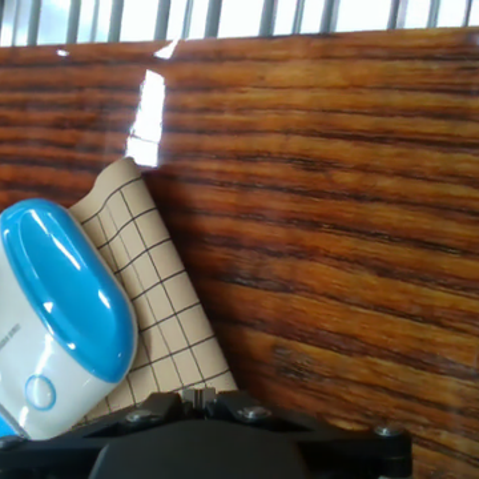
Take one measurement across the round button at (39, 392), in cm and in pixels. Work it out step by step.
Physical size ≈ 2.6 cm
Edges: (39, 374), (39, 410)
Apparent size = 410 - 374 = 36 px
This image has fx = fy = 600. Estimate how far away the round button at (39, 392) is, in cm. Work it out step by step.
Depth = focal length × physical size / apparent size = 600 × 2.6 / 36 = 43.3 cm
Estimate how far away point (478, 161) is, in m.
0.323
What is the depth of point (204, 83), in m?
0.402
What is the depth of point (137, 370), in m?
0.420
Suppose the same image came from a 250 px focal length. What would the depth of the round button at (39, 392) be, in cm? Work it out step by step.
Depth = focal length × physical size / apparent size = 250 × 2.6 / 36 = 18.1 cm
